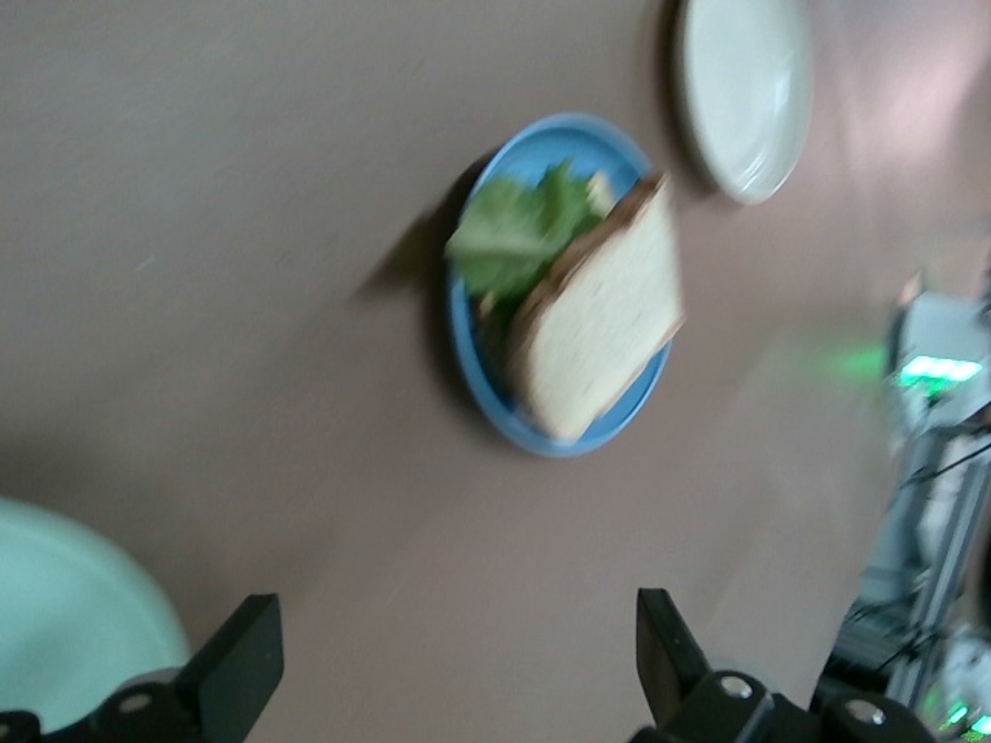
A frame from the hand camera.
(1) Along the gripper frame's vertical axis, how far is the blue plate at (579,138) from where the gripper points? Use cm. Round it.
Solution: 19 centimeters up
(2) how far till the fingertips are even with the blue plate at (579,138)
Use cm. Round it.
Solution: ~23 centimeters
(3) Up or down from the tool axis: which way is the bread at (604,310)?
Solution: up
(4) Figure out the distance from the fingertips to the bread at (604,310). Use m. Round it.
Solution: ~0.21 meters
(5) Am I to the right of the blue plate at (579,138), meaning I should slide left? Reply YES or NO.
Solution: NO
